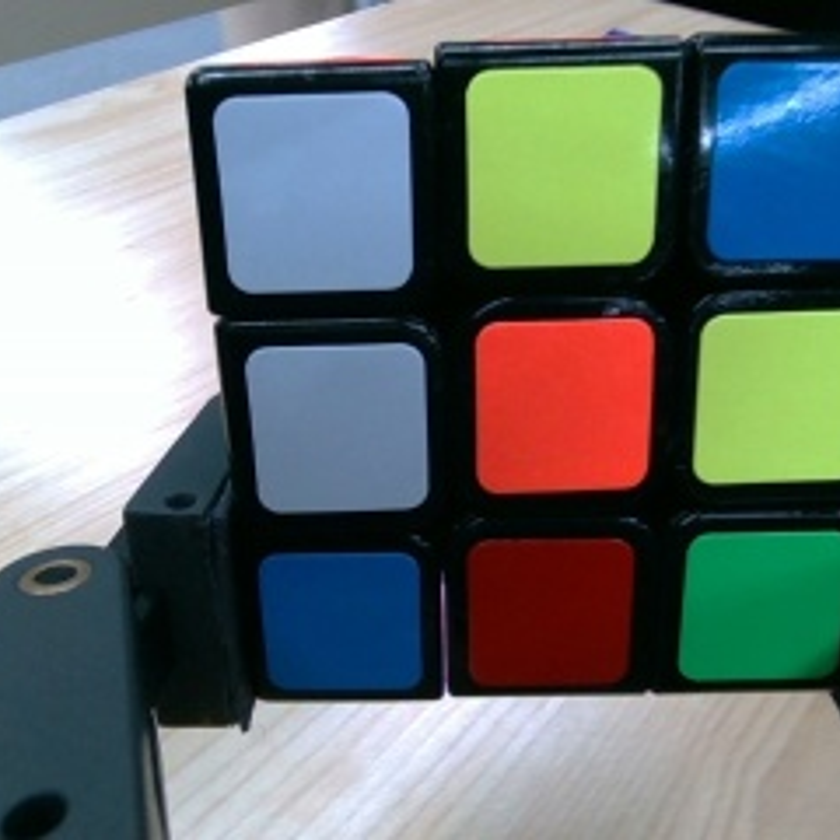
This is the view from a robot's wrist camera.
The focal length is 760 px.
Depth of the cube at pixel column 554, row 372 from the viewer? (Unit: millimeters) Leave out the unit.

72

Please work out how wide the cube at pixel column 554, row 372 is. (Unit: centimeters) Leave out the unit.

1.7

